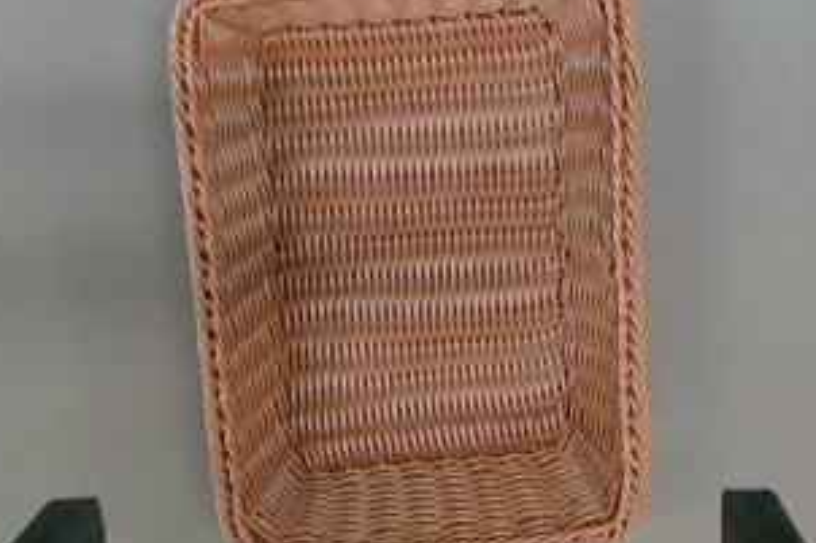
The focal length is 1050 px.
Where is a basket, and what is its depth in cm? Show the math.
Position in the image: (412, 260)
Endpoints: (196, 279), (641, 248)
Size in pixels = √((641 − 196)² + (279 − 248)²) = 446 px
Physical size ≈ 24.3 cm
Depth = focal length × physical size ÷ size in pixels = 1050 × 24.3 ÷ 446 = 57.2 cm
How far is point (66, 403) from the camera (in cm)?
64.4
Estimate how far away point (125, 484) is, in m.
0.654
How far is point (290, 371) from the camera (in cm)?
63.6
